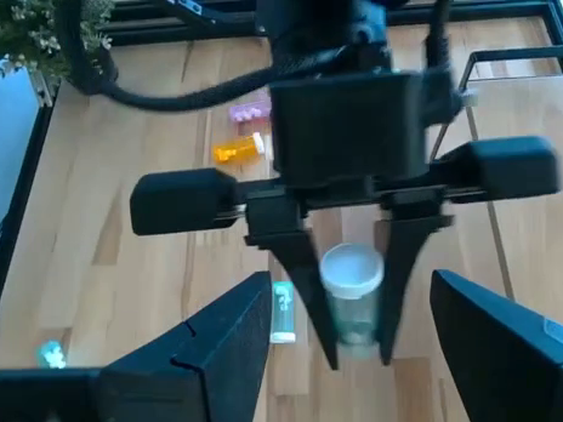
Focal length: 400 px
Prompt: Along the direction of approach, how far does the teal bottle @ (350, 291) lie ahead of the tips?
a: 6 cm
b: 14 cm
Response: a

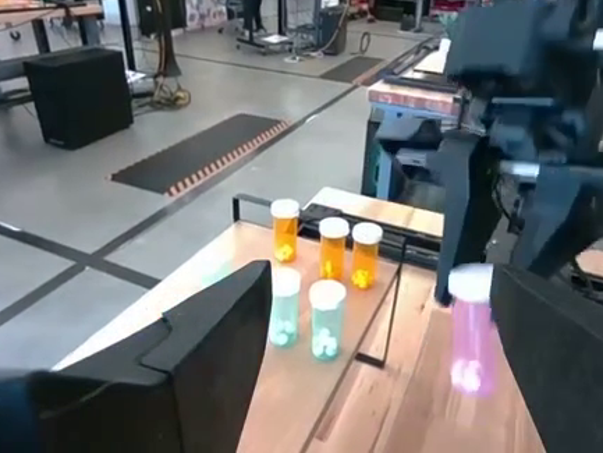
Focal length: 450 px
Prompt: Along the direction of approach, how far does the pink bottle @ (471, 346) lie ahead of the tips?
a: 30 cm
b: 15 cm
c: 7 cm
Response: c

